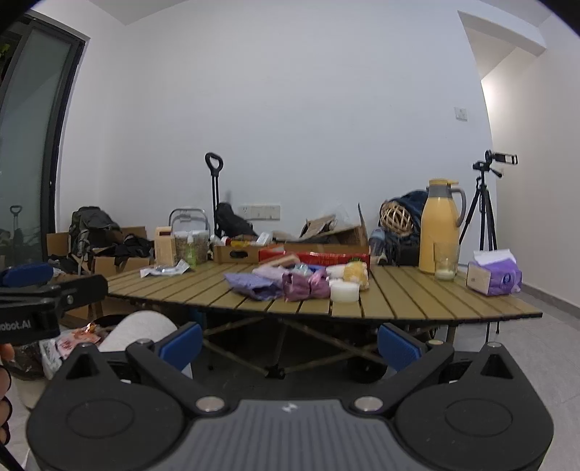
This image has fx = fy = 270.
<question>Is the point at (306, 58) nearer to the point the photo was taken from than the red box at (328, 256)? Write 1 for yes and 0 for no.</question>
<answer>0</answer>
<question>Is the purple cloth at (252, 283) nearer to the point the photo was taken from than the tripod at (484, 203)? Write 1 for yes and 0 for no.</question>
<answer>1</answer>
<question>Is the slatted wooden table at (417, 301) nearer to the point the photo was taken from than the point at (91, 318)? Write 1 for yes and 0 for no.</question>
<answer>1</answer>
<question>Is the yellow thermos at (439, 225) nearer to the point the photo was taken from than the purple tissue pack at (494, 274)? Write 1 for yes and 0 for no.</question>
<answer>0</answer>
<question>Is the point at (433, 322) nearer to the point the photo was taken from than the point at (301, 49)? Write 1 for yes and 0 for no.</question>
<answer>1</answer>
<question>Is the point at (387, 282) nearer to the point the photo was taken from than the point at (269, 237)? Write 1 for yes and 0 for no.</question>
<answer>1</answer>
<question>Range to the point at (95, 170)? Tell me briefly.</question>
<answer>1.655 m or so.</answer>
